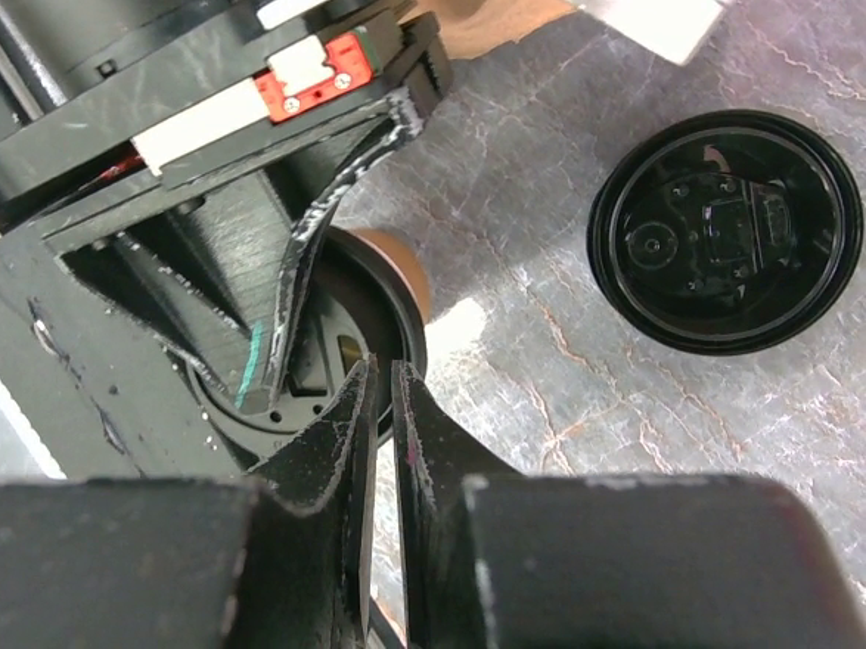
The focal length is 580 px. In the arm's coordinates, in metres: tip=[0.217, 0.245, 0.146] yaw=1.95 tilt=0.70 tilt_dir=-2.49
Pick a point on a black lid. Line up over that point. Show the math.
Black lid: at (726, 227)
Spot straight below the gripper: (410, 339)
Gap right in the image ≈ 0.111 m
Gap up in the image ≈ 0.031 m
Image right, in the arm's axes = (cos(yaw), sin(yaw)) = (cos(1.95), sin(1.95)) = (-0.370, 0.929)
Image up, in the arm's axes = (-sin(yaw), cos(yaw)) = (-0.929, -0.370)
Move = gap right * image right + gap up * image up = 0.111 * (-0.370, 0.929) + 0.031 * (-0.929, -0.370) = (-0.070, 0.092) m
Target = tip + move = (0.217, 0.245) + (-0.070, 0.092) = (0.147, 0.337) m
Length of the move = sqrt((-0.070)^2 + 0.092^2) = 0.116 m
Already lined up (within 0.02 m)? 0.116 >= 0.02, so no
